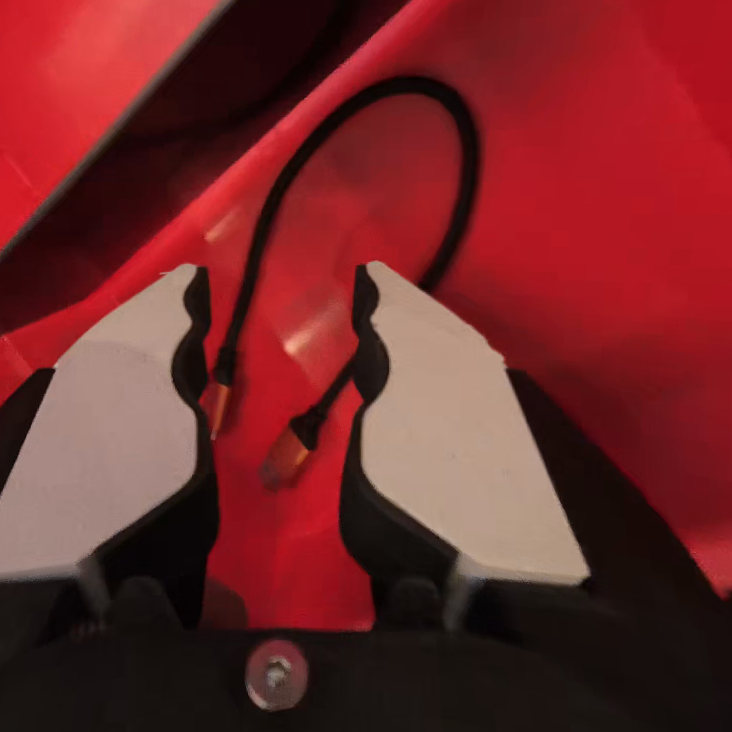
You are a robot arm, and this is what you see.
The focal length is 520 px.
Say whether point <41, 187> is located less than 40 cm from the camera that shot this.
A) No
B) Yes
B
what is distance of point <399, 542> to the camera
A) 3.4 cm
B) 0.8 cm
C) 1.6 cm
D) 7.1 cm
D
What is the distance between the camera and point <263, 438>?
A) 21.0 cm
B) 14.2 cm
A
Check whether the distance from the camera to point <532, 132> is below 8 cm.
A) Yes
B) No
B
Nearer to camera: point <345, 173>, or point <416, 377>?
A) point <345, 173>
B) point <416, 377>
B
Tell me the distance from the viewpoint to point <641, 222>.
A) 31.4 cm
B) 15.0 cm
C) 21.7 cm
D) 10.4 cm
B
